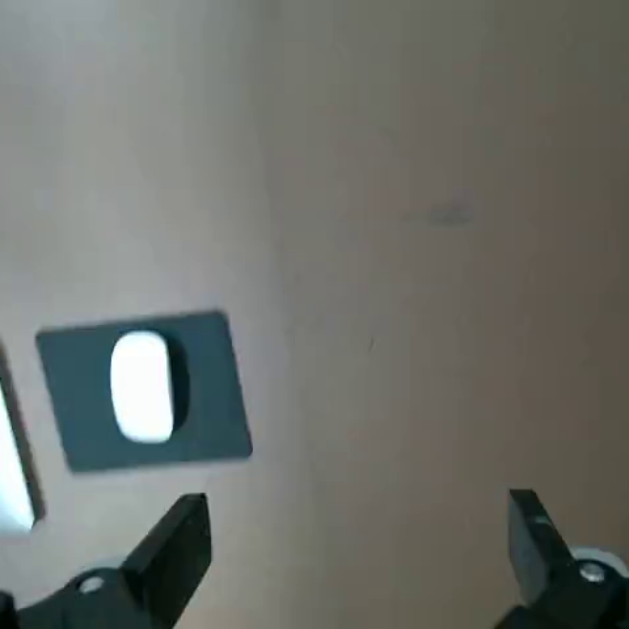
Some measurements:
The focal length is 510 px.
> How far does the arm still need to advance before the fingertips are even with the mouse located at (142, 383), in m? Reply in plain English.
0.350 m.
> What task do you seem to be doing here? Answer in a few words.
Possibly reaching for the computer mouse
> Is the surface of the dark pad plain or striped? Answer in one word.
Plain
> Which direction and how far sideways to align the fingertips with the mouse located at (142, 383), in m? Reply in plain English.
0.244 m left to line up with the mouse located at (142, 383).
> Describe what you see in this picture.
A white computer mouse rests on a dark rectangular pad on a pale tabletop, with part of a bright object at the left edge and your black gripper fingers at the bottom.
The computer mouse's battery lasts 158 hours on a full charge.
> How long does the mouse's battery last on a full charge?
It lasts 158 hours on a full charge.
